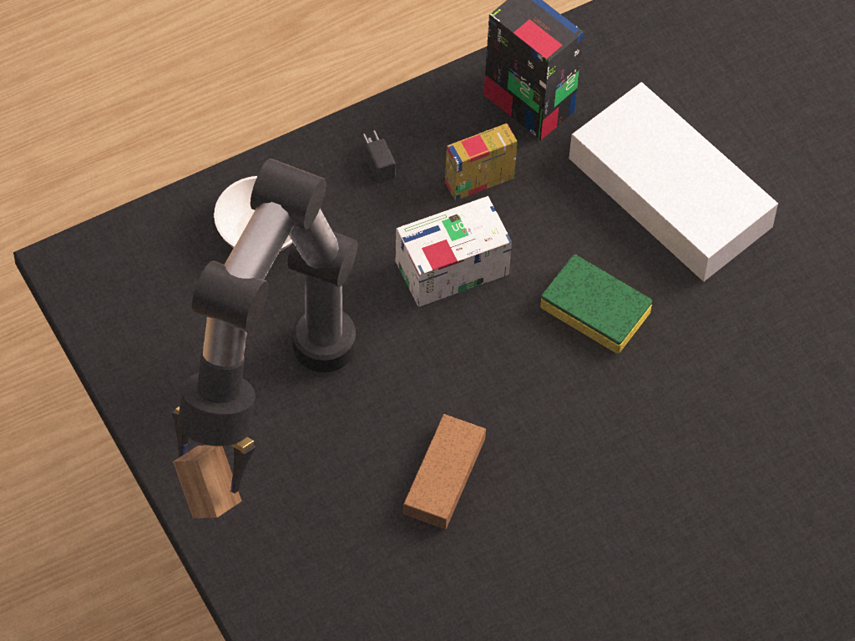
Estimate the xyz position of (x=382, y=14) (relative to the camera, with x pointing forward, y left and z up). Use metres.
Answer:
(4.666, 0.071, 0.483)

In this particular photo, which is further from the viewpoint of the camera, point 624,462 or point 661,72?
point 661,72

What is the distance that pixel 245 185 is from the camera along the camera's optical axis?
3378mm

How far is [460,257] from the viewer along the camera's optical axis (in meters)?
3.282

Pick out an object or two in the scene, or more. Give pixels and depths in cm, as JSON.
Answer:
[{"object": "box", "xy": [444, 471], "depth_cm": 319.8}]

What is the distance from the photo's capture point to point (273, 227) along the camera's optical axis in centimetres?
287.7

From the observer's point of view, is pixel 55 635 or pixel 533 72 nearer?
pixel 533 72

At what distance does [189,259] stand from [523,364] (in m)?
0.400

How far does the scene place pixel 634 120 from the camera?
340.5cm

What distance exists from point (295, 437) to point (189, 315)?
0.196 meters

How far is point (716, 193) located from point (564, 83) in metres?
0.217

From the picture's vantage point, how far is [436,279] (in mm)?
3294

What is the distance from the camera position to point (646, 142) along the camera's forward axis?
11.123 feet

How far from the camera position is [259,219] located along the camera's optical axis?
2880mm

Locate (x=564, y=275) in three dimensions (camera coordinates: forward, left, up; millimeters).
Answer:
(3326, -155, 51)

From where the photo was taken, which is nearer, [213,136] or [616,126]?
[616,126]

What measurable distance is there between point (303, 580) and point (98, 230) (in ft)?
1.645

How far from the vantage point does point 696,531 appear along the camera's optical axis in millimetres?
3196
